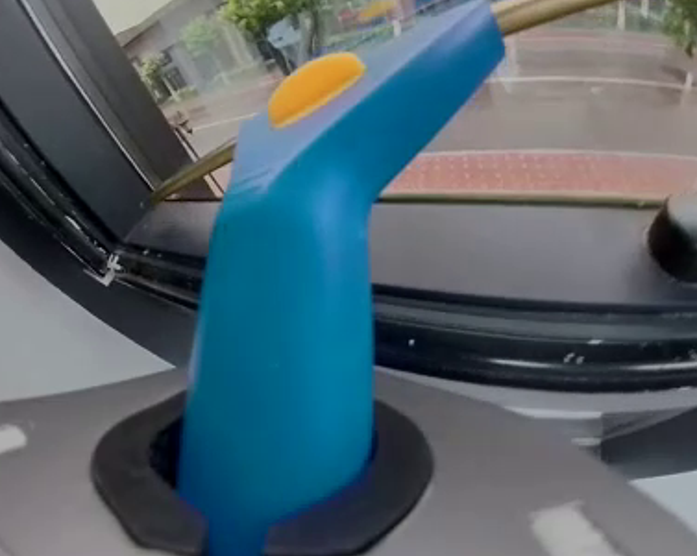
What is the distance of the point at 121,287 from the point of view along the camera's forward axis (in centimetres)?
17.7

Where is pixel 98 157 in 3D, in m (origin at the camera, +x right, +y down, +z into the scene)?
(-0.181, -0.083, 0.138)

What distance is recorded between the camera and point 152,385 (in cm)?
6.9

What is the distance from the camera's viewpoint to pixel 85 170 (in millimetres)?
131

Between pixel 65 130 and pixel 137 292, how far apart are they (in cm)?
13.3

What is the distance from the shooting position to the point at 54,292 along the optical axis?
0.175 m

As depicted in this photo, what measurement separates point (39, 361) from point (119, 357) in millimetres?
91

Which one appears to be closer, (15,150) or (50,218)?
(15,150)

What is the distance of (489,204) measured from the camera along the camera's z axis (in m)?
0.129

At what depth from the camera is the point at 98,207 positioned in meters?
0.148

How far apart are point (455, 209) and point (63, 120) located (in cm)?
25.2

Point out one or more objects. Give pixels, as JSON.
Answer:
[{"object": "blue handle", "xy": [296, 289]}]

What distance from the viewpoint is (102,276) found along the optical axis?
0.170 meters

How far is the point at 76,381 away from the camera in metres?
0.207

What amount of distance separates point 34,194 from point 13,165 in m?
0.026

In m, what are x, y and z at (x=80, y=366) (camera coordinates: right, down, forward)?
(-0.269, 0.112, 0.210)
